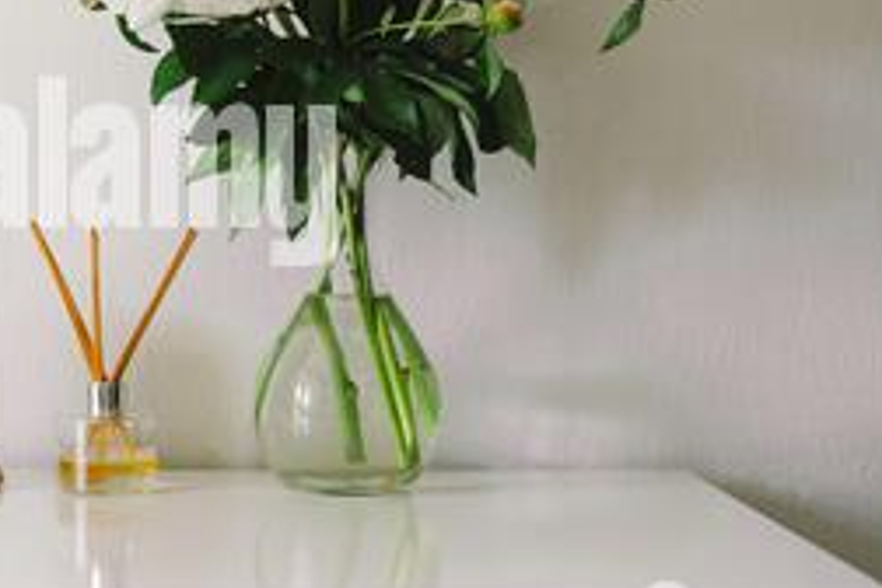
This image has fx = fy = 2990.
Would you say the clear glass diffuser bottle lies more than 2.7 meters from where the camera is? no
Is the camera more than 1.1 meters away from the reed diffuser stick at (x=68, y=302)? yes
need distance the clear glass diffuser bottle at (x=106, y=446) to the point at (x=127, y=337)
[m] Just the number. 0.12
